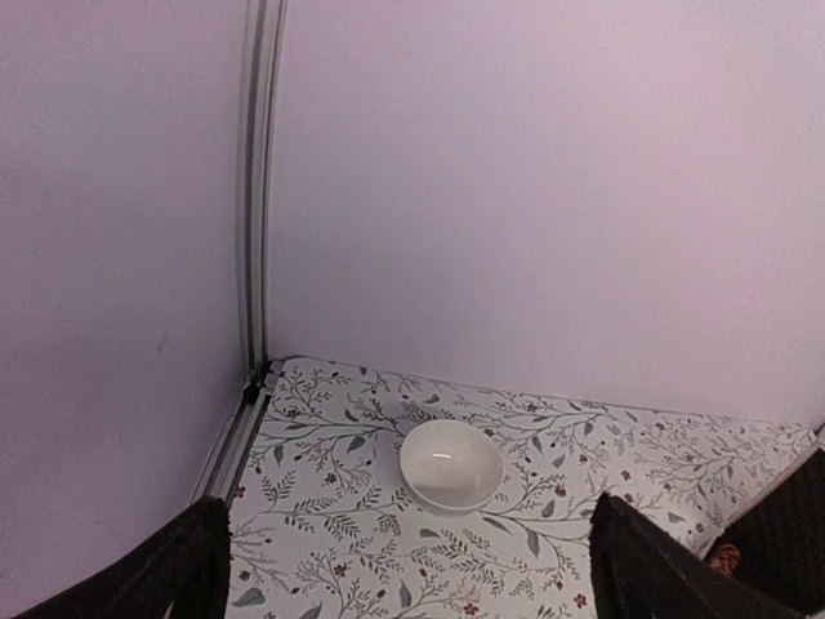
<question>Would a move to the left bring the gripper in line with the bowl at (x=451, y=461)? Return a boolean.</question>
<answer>False</answer>
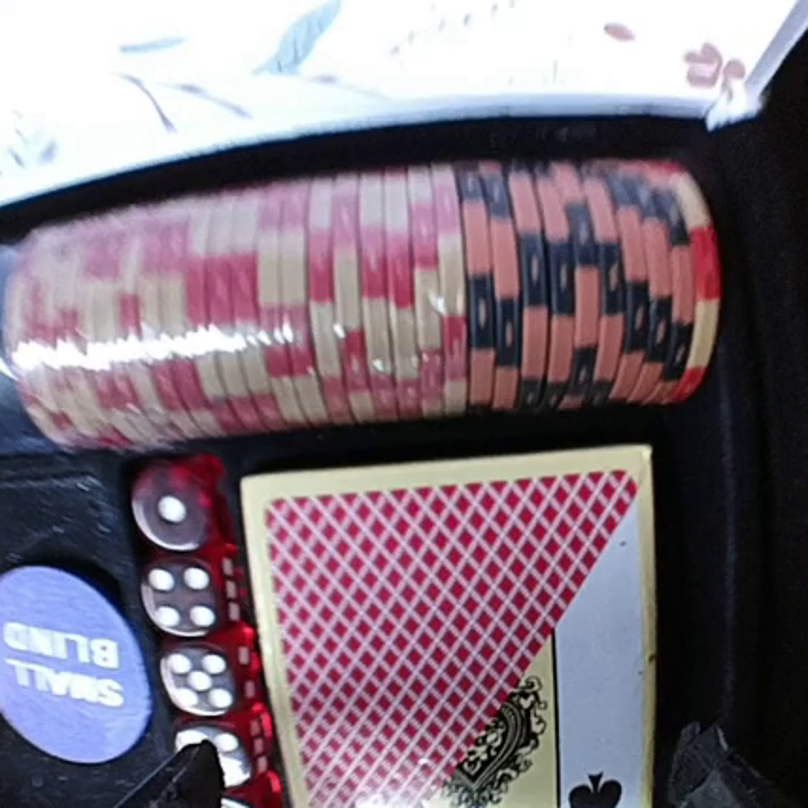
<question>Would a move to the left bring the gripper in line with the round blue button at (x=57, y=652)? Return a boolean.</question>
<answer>True</answer>
